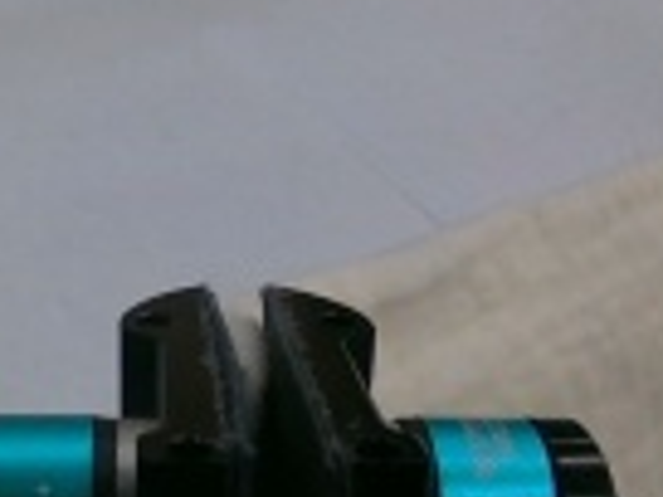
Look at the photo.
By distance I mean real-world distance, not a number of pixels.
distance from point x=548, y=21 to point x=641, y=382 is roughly 178mm
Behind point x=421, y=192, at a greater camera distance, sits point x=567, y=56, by 77mm.
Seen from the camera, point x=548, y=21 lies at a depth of 354mm.
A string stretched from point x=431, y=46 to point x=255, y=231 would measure 113mm.
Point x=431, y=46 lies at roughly 321mm from the camera.
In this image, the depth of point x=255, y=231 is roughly 233mm.
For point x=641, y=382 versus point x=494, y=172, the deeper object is point x=494, y=172.
